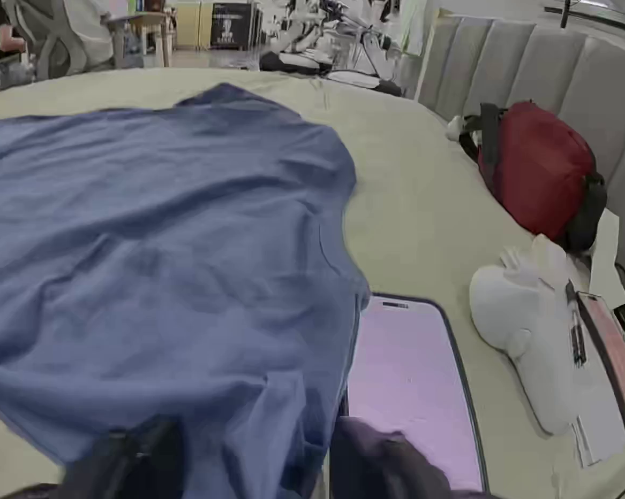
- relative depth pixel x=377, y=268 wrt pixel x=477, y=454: 109 mm
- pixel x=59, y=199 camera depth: 208 mm
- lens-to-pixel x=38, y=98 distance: 533 mm
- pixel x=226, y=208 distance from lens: 237 mm
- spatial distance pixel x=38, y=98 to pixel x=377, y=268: 936 mm
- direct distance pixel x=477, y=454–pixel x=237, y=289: 163 mm
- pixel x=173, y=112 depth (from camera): 395 mm
